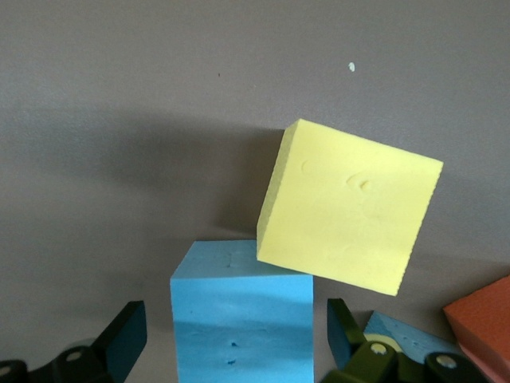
Needed: the hand-frame displacement taking the fingertips to the yellow block near column 351, row 207. Report lengths in metres. Reply in plain English.

The gripper-frame move from the fingertips to the yellow block near column 351, row 207 is 0.048 meters to the right, 0.059 meters up and 0.036 meters back.

Which horizontal and vertical shift centers the end effector on the orange cube near column 481, row 327, in metres? Reply in plain English.

To face the orange cube near column 481, row 327 head-on, the hand should translate 0.132 meters to the right and 0.013 meters down.

How long is a straight line from the fingertips to the light blue block near column 239, row 319, in metres? Reply in plain English.

The separation between the fingertips and the light blue block near column 239, row 319 measures 0.033 meters.

